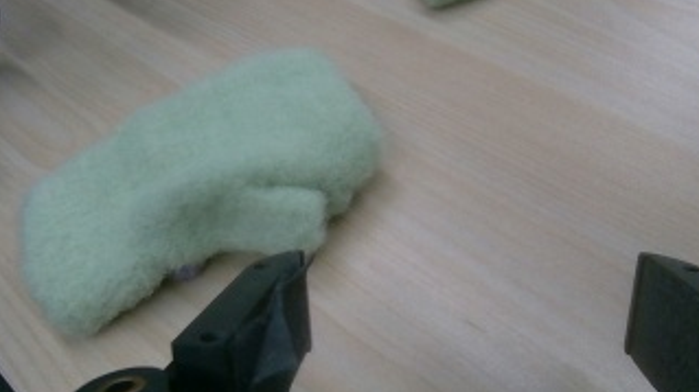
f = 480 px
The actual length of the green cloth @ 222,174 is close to 11.4 centimeters.
